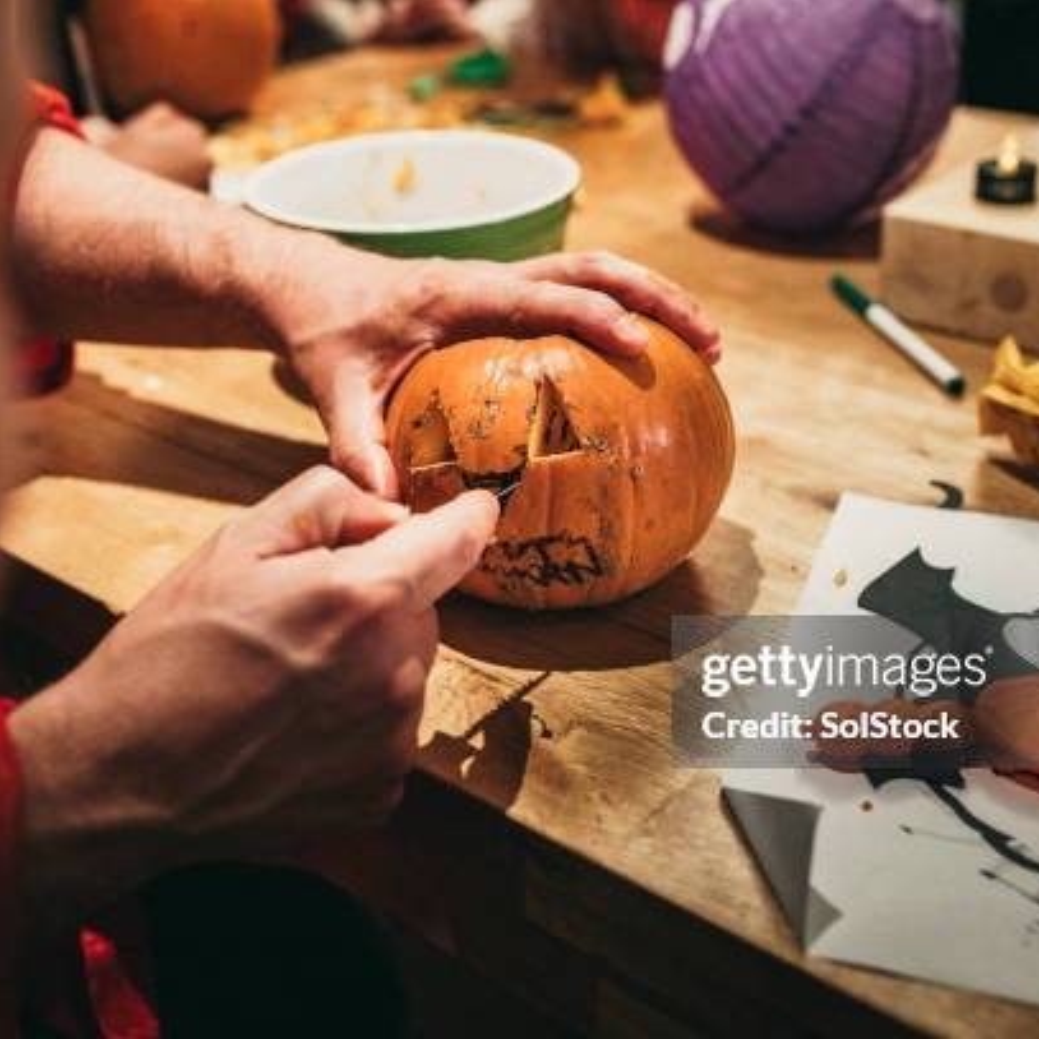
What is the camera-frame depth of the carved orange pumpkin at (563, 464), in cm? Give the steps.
Edge pixels: (387, 451), (734, 451)
Actual span across the view ≈ 24.1 cm
Span in pixels = 734 − 387 = 347 px
Focal length ≈ 1270 px
Depth = focal length × actual span ÷ span in pixels = 1270 × 24.1 ÷ 347 = 88.2 cm
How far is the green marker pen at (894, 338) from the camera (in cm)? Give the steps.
Edge pixels: (832, 275), (964, 392)
Actual span across the view ≈ 18.3 cm
Span in pixels = √((964 − 832)² + (392 − 275)²) = 176 px
Depth = focal length × actual span ÷ span in pixels = 1270 × 18.3 ÷ 176 = 132.1 cm
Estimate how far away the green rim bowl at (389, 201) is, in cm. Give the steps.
Edge pixels: (242, 185), (574, 197)
Actual span across the view ≈ 34.8 cm
Span in pixels = √((574 − 242)² + (197 − 185)²) = 332 px
Depth = focal length × actual span ÷ span in pixels = 1270 × 34.8 ÷ 332 = 133.1 cm
